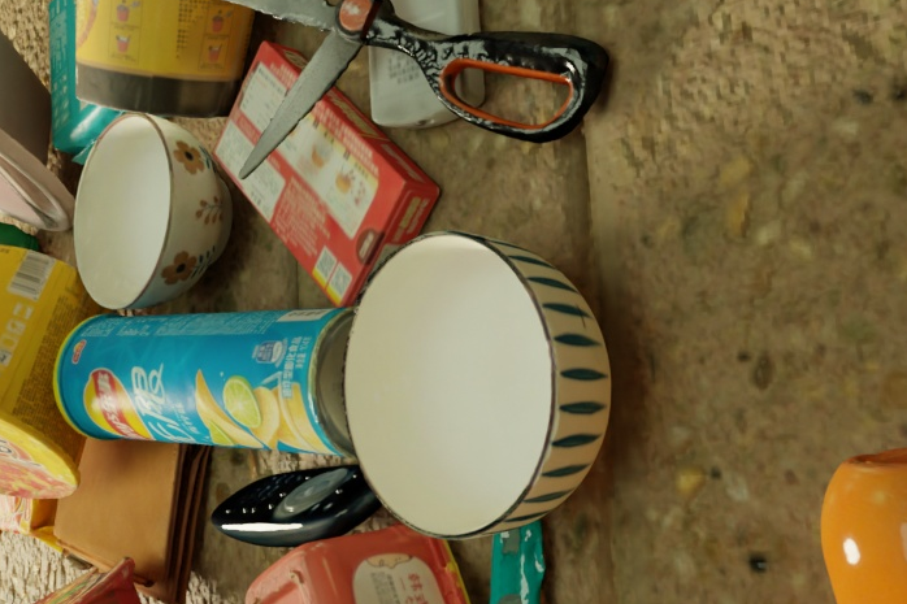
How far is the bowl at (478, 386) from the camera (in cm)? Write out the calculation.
Edge pixels: (455, 231), (455, 540)
Physical span across the view ≈ 12.3 cm
Span in pixels = 540 - 231 = 309 px
Focal length ≈ 1190 px
Depth = focal length · physical span / span in pixels = 1190 · 12.3 / 309 = 47.4 cm
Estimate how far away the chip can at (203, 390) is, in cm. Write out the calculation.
Edge pixels: (53, 380), (343, 380)
Physical span across the view ≈ 14.7 cm
Span in pixels = 343 - 53 = 290 px
Depth = focal length · physical span / span in pixels = 1190 · 14.7 / 290 = 60.3 cm
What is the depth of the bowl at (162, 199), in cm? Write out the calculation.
Edge pixels: (144, 113), (144, 308)
Physical span across the view ≈ 11.4 cm
Span in pixels = 308 - 113 = 195 px
Depth = focal length · physical span / span in pixels = 1190 · 11.4 / 195 = 69.6 cm
